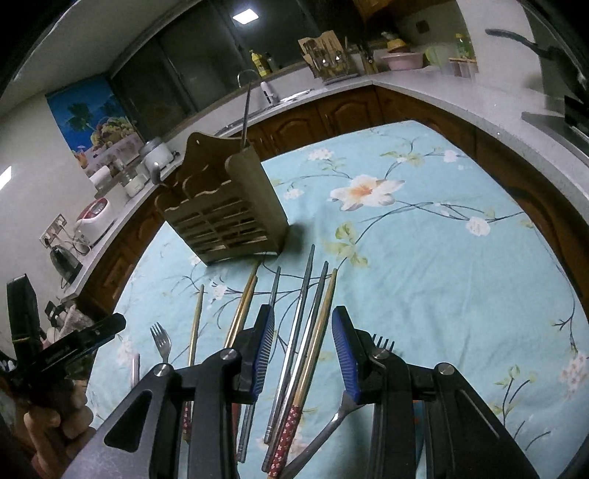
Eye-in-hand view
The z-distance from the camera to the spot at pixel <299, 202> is 36.6 centimetres.
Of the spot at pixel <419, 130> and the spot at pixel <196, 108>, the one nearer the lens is the spot at pixel <419, 130>.
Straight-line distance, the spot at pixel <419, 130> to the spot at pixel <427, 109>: 23.8 centimetres.
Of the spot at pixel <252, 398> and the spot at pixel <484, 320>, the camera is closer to the spot at pixel <252, 398>.
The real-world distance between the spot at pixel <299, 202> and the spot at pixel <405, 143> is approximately 25.0 centimetres.
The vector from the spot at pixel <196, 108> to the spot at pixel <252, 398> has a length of 234.7 centimetres.
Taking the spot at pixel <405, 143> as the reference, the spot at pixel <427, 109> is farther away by 12.9 centimetres.
